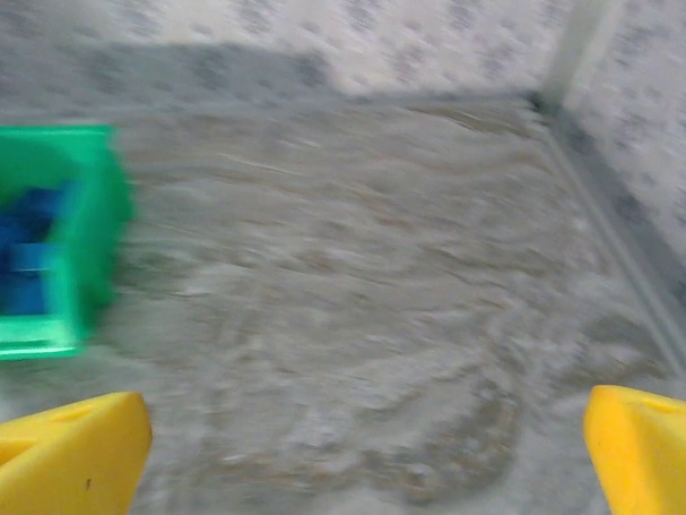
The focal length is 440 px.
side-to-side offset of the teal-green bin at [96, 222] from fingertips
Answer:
The sideways correction needed to align the end effector with the teal-green bin at [96, 222] is 0.205 metres left.
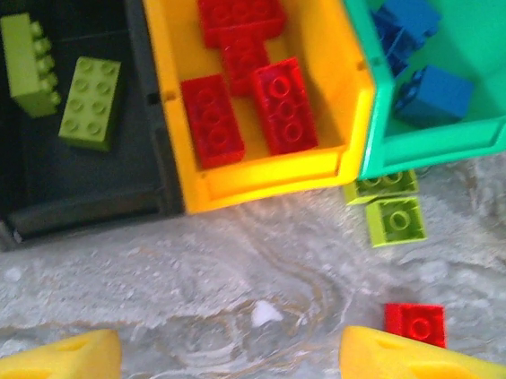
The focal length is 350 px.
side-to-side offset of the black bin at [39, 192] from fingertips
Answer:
The sideways correction needed to align the end effector with the black bin at [39, 192] is 0.137 metres left.
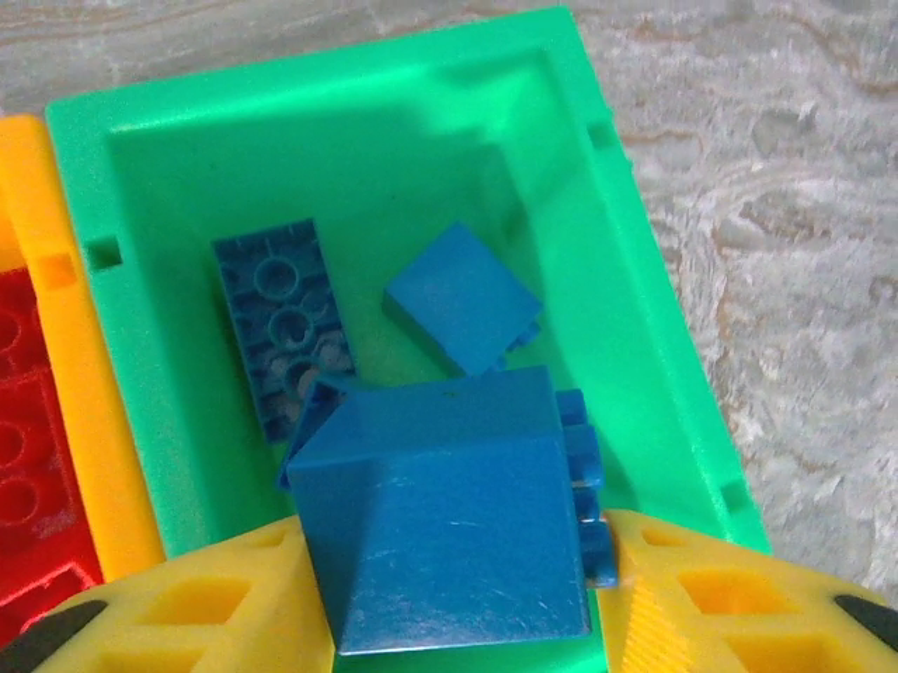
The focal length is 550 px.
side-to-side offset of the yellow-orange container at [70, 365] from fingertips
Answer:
The sideways correction needed to align the end effector with the yellow-orange container at [70, 365] is 0.078 metres left.
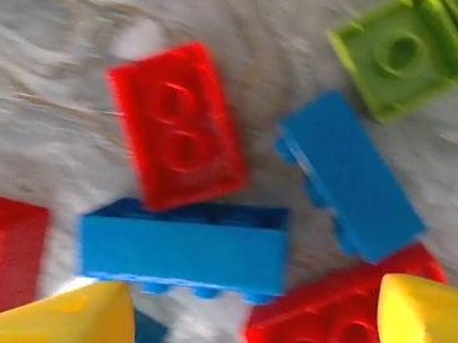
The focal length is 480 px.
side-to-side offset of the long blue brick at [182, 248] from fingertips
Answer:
The sideways correction needed to align the end effector with the long blue brick at [182, 248] is 0.021 metres left.
